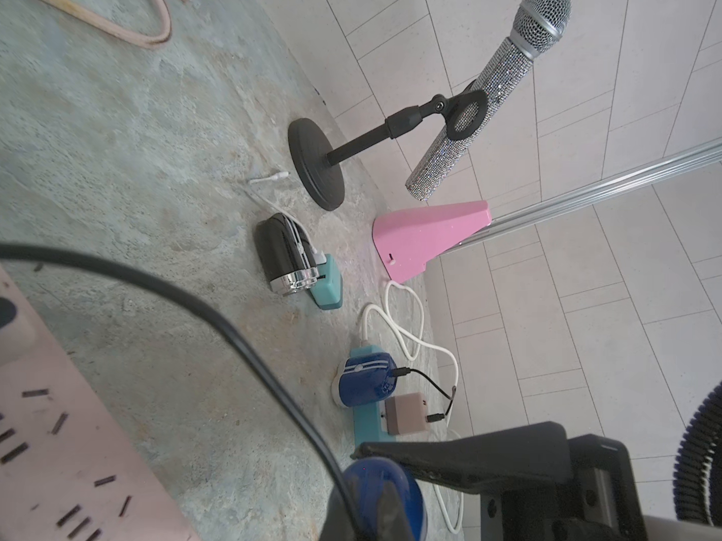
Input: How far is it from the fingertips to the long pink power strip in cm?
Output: 14.4 cm
